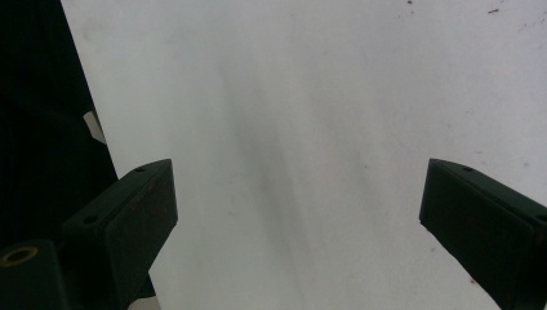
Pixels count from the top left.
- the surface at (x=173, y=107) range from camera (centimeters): 16.3
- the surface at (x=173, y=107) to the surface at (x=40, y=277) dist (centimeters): 12.5
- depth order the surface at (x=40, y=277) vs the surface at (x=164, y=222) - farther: surface at (x=164, y=222)
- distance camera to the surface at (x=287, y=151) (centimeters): 15.9
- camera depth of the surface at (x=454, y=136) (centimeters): 14.9
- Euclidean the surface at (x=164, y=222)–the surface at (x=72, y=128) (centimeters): 26.9
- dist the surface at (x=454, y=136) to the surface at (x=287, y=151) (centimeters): 9.0
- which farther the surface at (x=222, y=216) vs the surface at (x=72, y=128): surface at (x=72, y=128)
